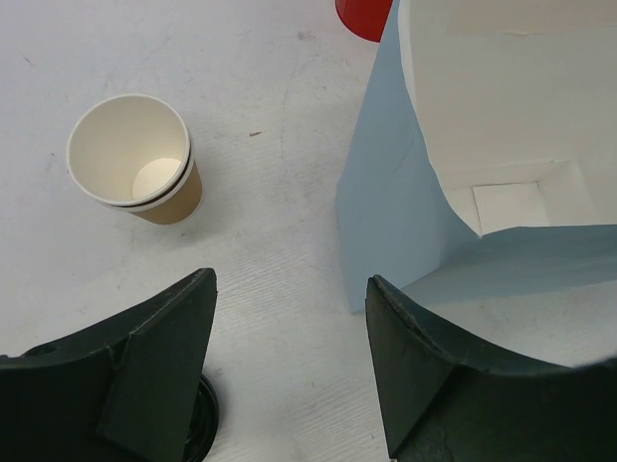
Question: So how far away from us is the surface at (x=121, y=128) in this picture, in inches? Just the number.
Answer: 12.2

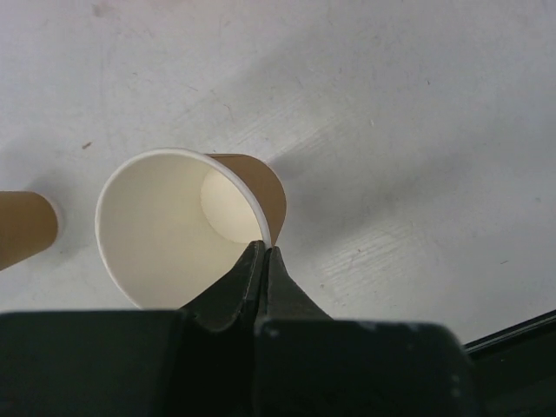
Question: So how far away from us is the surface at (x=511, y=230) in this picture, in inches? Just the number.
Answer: 11.2

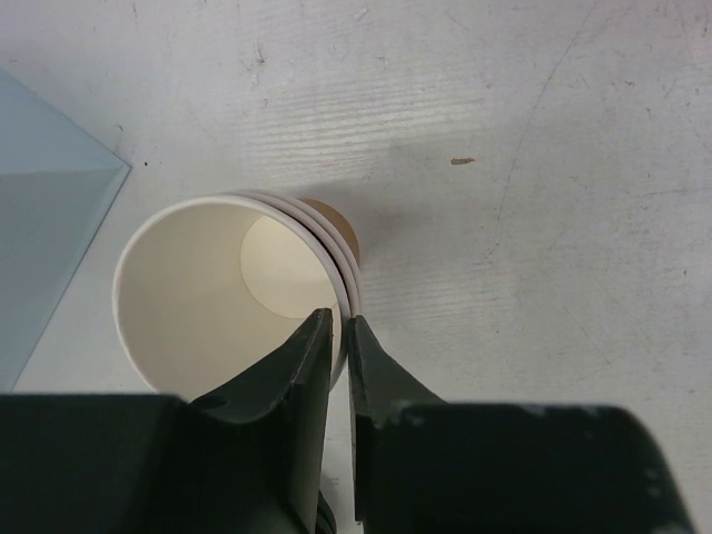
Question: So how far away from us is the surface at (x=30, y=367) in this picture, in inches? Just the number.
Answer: 12.4

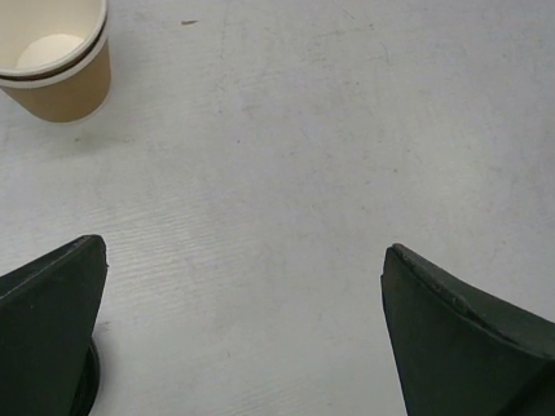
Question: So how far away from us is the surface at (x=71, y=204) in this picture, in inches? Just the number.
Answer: 13.4

